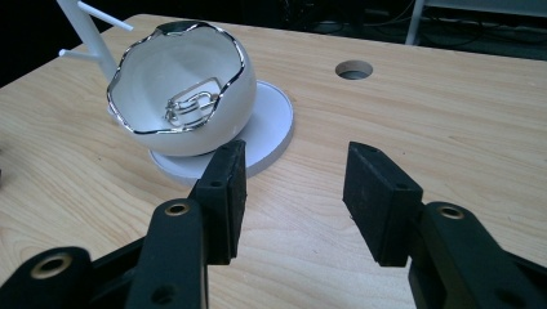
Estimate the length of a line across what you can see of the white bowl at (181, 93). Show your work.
True size ≈ 12.5 cm
Edge pixels: (135, 139), (235, 38)
Size in the image = √((235 − 135)² + (139 − 38)²) = 142 px
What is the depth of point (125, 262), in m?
0.066
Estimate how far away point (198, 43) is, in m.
0.285
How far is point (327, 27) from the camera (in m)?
1.808
